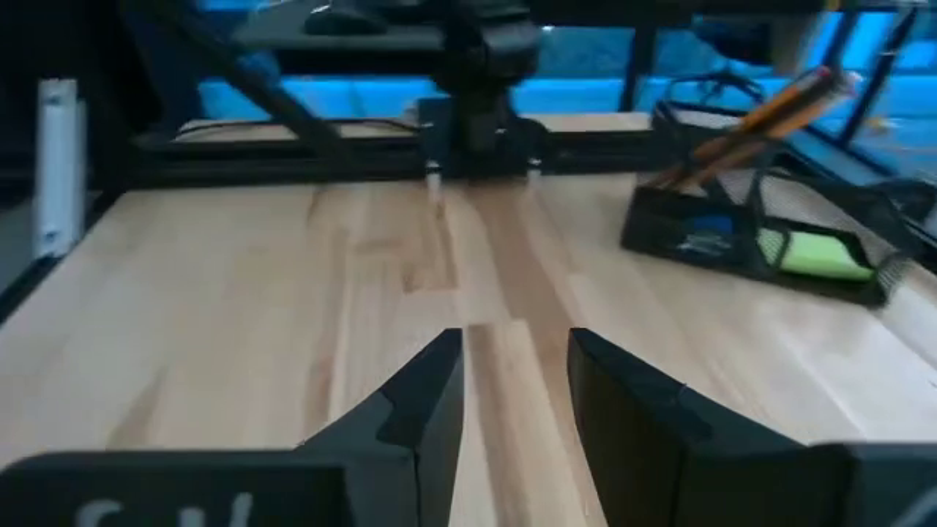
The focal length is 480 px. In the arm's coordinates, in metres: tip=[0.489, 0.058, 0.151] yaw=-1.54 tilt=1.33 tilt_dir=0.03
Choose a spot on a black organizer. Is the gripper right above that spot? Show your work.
Black organizer: pixel (694, 226)
Spot straight below the gripper: below the image
Offset right in the image ≈ 0.169 m
Offset up in the image ≈ 0.271 m
Image right, in the arm's axes = (cos(yaw), sin(yaw)) = (cos(-1.54), sin(-1.54)) = (0.031, -1.000)
Image up, in the arm's axes = (-sin(yaw), cos(yaw)) = (1.000, 0.031)
Move = offset right × image right + offset up × image up = 0.169 × (0.031, -1.000) + 0.271 × (1.000, 0.031) = (0.276, -0.161) m
New position = tip + move = (0.489, 0.058) + (0.276, -0.161) = (0.765, -0.103) m
Distance to move = √(0.276² + (-0.161)²) = 0.320 m
Lined up (within 0.02 m)? 0.320 ≥ 0.02, so no
